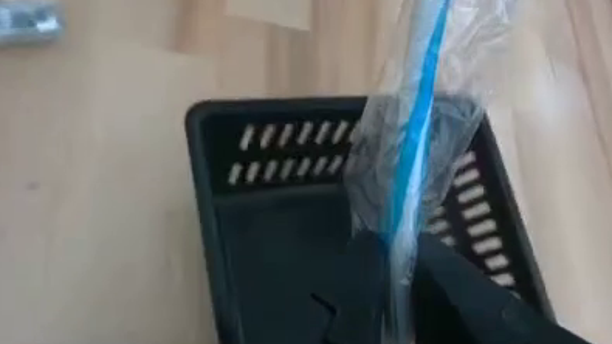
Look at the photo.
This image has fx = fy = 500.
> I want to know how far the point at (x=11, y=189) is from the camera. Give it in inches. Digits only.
7.0
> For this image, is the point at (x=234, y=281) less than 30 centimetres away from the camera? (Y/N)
Y
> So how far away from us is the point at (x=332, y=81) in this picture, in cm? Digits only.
23.7
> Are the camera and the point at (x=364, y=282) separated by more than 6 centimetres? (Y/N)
Y
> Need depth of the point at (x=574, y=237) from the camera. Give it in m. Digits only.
0.253
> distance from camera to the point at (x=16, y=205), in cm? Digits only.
17.7
